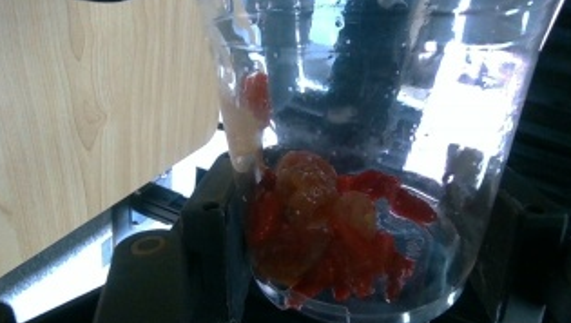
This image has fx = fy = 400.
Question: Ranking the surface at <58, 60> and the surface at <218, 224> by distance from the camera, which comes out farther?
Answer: The surface at <58, 60>.

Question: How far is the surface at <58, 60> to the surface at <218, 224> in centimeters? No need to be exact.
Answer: About 22 centimeters.

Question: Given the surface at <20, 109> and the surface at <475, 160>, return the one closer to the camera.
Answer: The surface at <475, 160>.

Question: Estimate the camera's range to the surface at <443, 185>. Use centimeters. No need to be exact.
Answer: About 7 centimeters.

